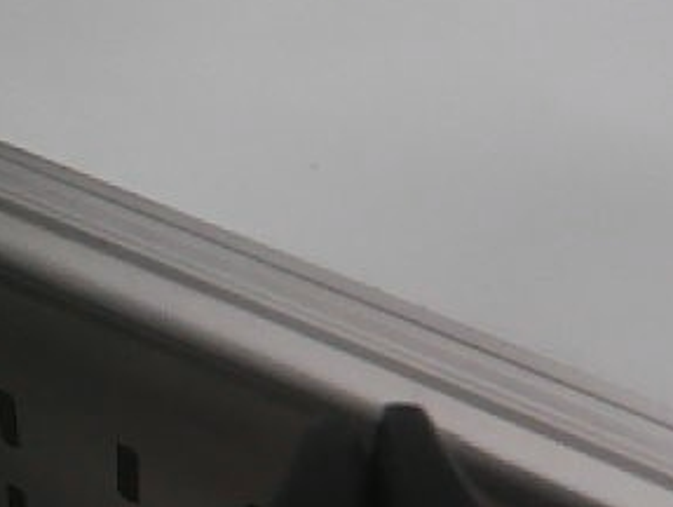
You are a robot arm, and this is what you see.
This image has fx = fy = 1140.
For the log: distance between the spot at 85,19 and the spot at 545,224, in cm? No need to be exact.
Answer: 10
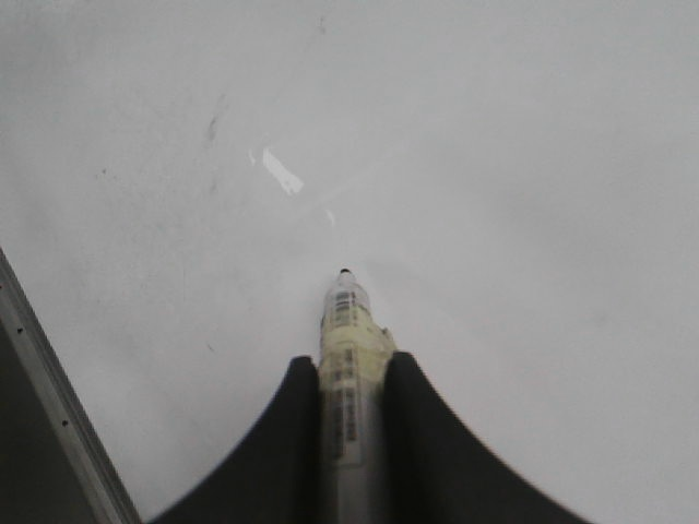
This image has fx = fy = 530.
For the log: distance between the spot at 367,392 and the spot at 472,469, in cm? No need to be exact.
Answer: 4
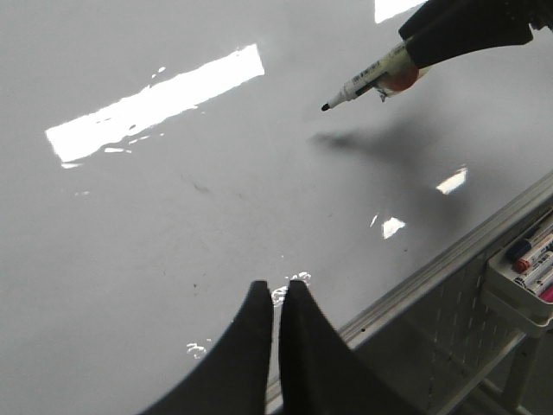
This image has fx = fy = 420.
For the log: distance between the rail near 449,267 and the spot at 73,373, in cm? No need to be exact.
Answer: 29
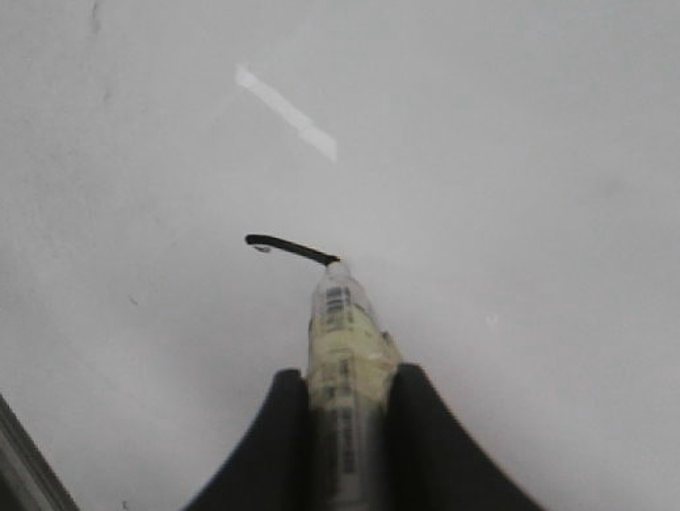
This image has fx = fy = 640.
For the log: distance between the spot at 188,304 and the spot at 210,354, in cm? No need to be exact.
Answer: 2
